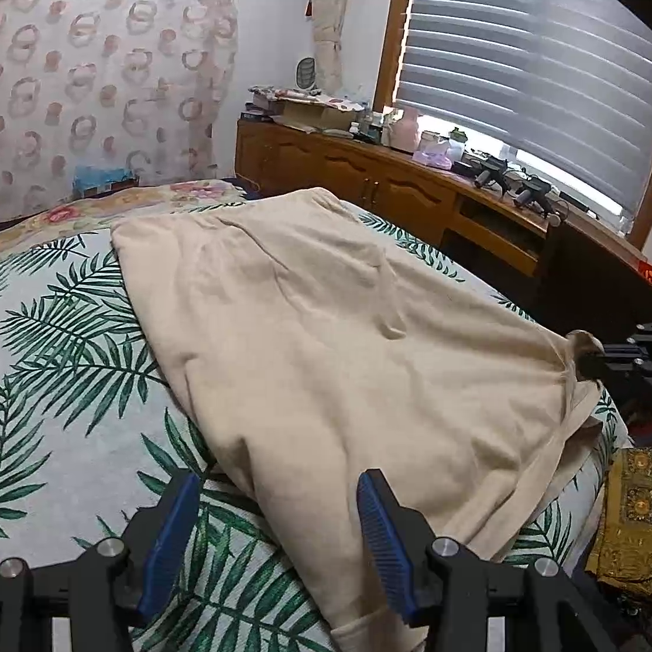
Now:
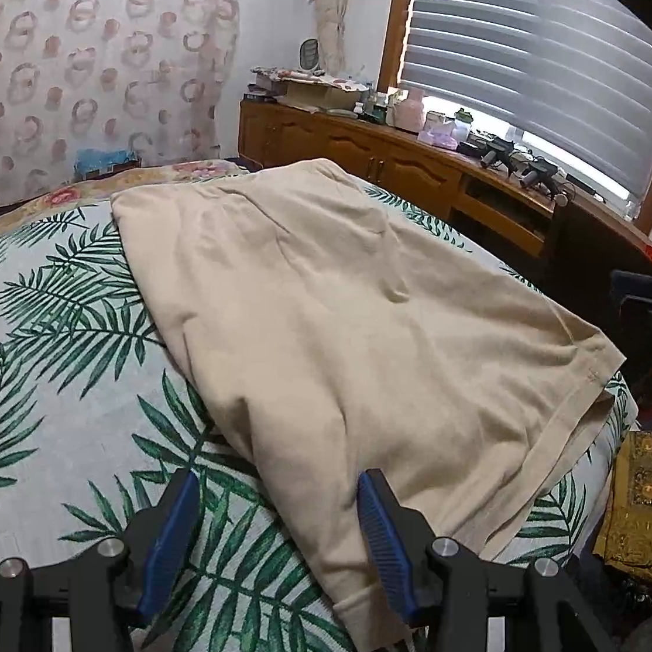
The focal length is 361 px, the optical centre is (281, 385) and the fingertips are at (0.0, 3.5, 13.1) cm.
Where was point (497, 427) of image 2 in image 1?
[490, 456]
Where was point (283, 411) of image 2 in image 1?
[282, 446]
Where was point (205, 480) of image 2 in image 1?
[207, 516]
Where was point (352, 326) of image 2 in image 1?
[349, 362]
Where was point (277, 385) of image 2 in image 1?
[276, 420]
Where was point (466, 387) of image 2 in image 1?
[461, 418]
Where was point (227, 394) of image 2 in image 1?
[228, 433]
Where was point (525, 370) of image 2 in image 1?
[517, 399]
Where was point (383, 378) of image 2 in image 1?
[379, 413]
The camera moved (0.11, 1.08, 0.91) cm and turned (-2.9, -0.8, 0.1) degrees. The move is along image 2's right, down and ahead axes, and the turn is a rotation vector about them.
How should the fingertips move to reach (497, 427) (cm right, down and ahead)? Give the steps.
In image 1: (490, 456)
Lens distortion: too large to triangulate
Depth: about 14.7 cm
Right of the camera: about 10.2 cm
Down from the camera: about 2.0 cm
Offset = (right, down, depth) - fingertips = (10.2, 2.0, 14.7) - (0.0, 3.5, 13.1) = (10.2, -1.5, 1.6) cm
Between the fingers? no
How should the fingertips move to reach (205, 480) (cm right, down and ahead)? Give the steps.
In image 1: (207, 516)
Lens distortion: too large to triangulate
Depth: about 14.0 cm
Right of the camera: about -3.1 cm
Down from the camera: about 3.9 cm
Offset = (right, down, depth) - fingertips = (-3.1, 3.9, 14.0) - (0.0, 3.5, 13.1) = (-3.1, 0.4, 0.9) cm
Between the fingers? maybe
